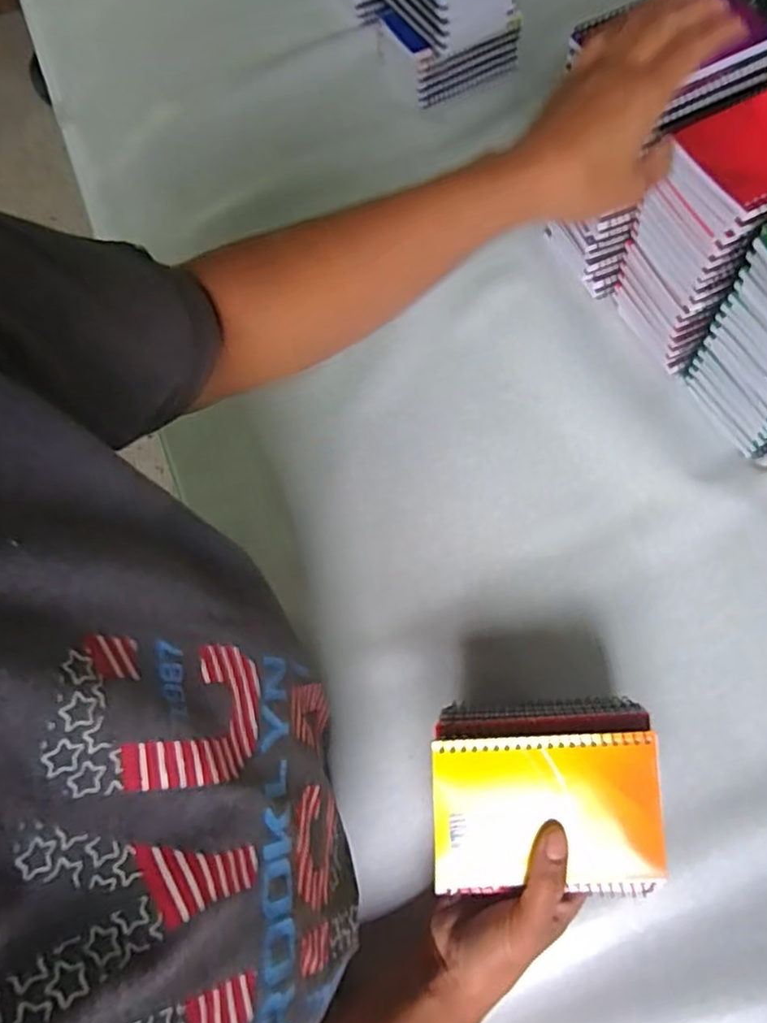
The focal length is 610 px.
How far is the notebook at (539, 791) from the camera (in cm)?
35.3
